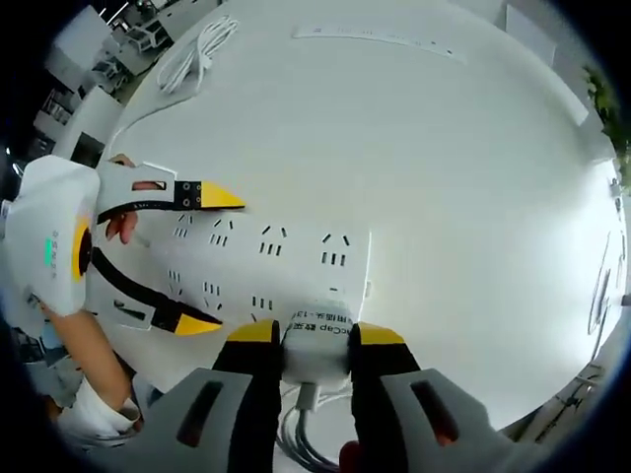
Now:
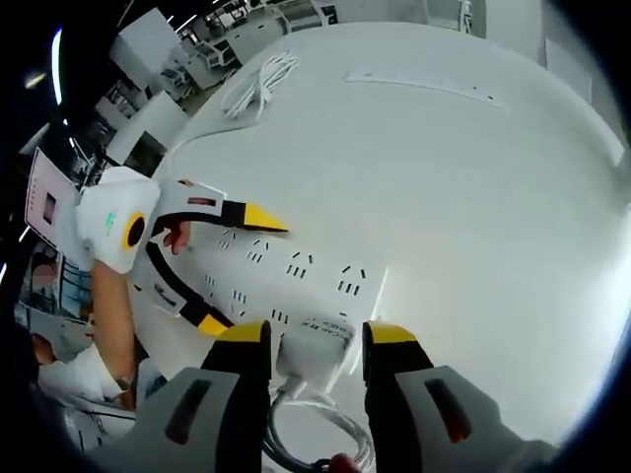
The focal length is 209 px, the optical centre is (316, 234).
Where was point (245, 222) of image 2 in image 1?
[203, 204]
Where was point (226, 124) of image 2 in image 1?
[163, 101]
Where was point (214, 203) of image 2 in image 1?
[164, 186]
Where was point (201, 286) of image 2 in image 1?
[166, 284]
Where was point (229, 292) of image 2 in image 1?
[199, 285]
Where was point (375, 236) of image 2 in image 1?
[348, 194]
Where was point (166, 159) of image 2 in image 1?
[105, 153]
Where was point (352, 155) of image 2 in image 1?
[309, 111]
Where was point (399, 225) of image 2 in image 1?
[373, 180]
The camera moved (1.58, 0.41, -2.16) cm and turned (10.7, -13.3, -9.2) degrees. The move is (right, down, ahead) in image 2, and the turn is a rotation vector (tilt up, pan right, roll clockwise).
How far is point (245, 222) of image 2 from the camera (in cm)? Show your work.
Same point in image 1: (203, 204)
Lens distortion: too large to triangulate
Depth by eye ≈ 18.5 cm
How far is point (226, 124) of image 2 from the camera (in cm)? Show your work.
Same point in image 1: (163, 101)
Lens distortion: too large to triangulate
Depth by eye ≈ 35.6 cm
